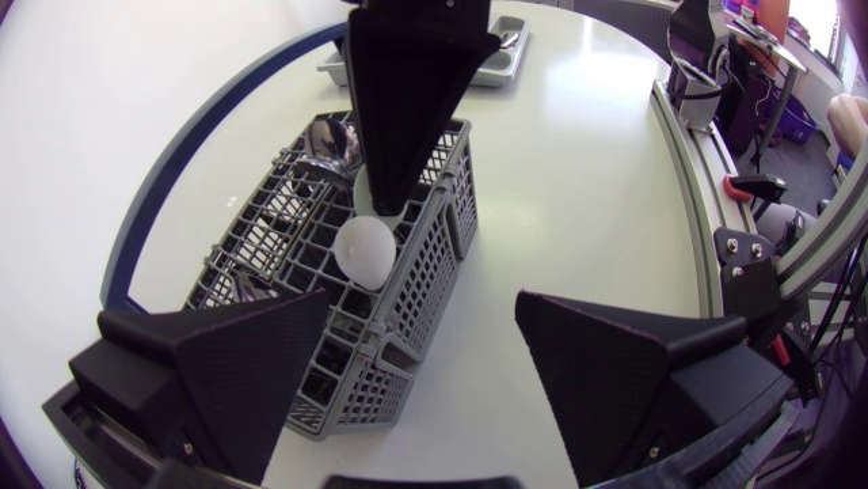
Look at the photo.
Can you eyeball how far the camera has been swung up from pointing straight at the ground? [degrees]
32°
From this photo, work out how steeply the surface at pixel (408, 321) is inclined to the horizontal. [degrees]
90°
